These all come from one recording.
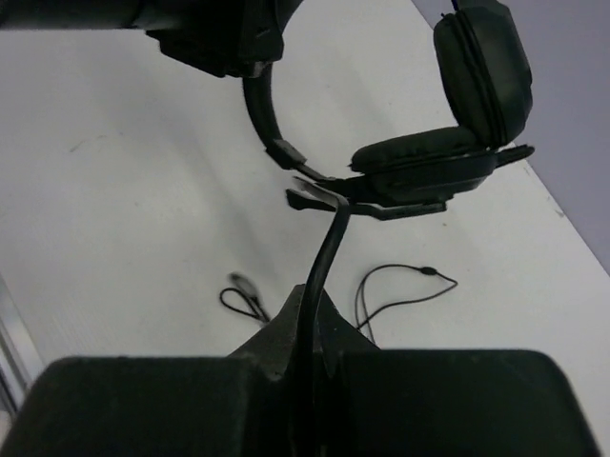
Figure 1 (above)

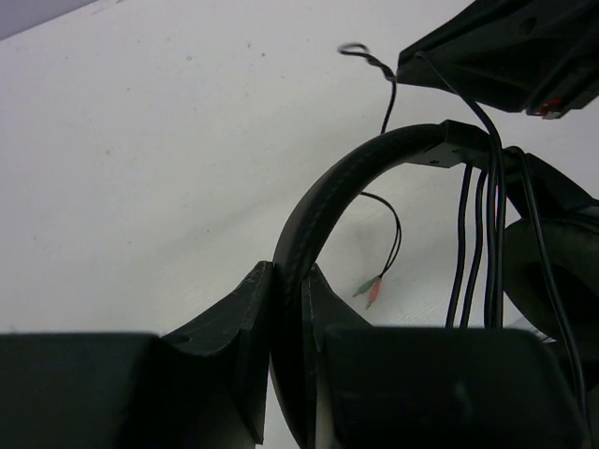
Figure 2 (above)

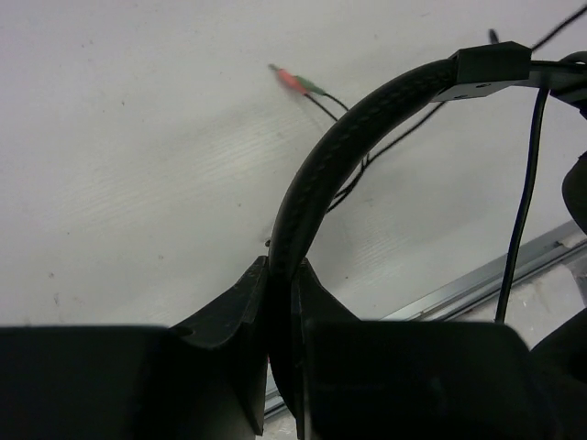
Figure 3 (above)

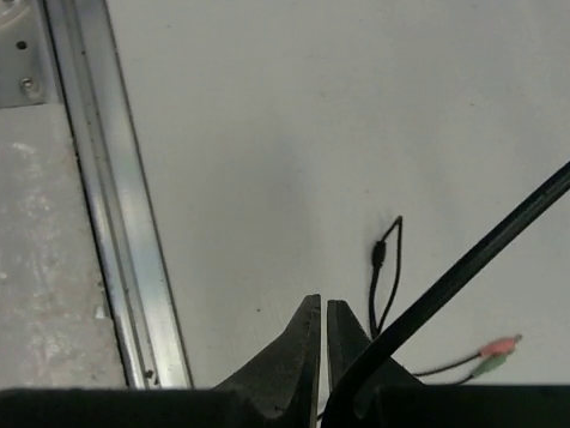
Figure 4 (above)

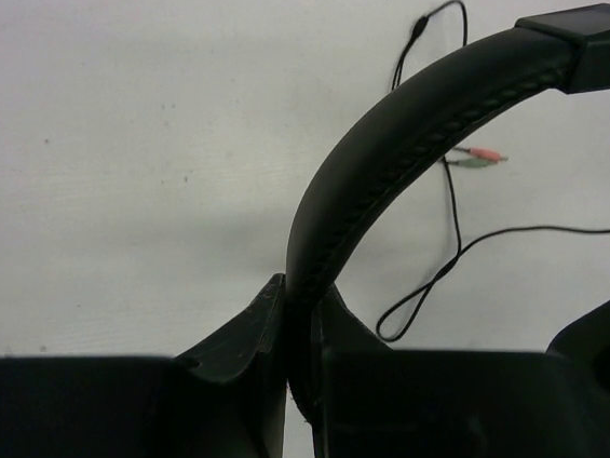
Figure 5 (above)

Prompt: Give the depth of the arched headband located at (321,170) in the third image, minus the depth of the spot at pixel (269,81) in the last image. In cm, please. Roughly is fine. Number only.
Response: -25

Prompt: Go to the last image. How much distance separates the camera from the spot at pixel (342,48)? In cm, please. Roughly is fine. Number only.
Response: 37

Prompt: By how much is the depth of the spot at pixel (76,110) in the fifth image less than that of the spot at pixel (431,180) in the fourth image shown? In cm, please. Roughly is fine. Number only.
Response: 8

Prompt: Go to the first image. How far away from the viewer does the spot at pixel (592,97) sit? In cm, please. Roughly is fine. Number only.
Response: 49

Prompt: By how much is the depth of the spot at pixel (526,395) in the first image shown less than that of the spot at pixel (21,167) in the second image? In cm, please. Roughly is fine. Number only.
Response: 45

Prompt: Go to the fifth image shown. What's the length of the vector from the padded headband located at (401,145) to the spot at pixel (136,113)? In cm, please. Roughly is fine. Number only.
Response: 29

